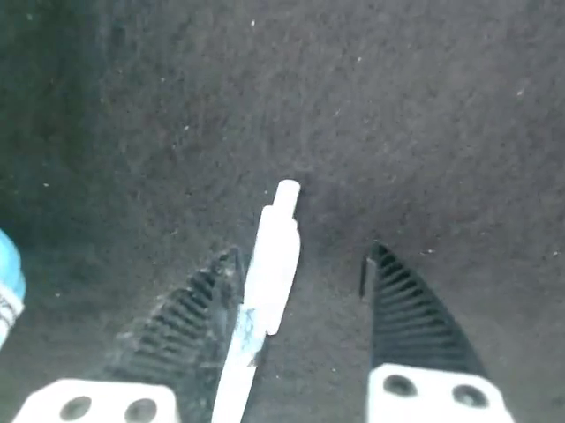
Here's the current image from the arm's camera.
- the surface at (58, 318) distance from lens: 16 cm
- depth reading for the surface at (431, 270): 14 cm
- nearer item, the surface at (412, 59) vs the surface at (96, 183): the surface at (412, 59)
- estimated 3D distance, the surface at (431, 270) to the white-and-blue pen at (269, 273): 6 cm
